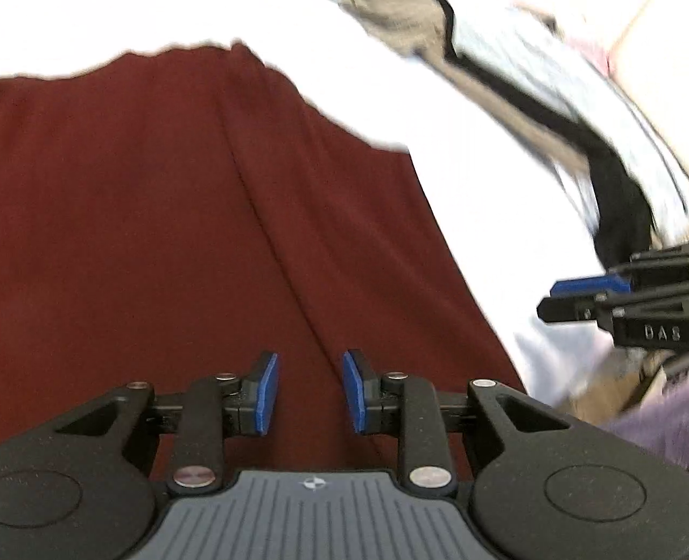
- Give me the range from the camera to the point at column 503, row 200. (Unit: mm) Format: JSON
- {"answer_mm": 346}
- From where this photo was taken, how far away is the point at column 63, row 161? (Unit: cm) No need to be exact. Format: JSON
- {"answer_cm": 21}
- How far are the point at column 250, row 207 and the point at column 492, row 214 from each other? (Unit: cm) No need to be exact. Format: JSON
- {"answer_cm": 21}
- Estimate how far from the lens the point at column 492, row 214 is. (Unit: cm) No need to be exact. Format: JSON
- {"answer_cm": 33}
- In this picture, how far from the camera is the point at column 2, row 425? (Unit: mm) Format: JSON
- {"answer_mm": 137}
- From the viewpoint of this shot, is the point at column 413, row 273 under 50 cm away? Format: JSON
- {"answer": true}
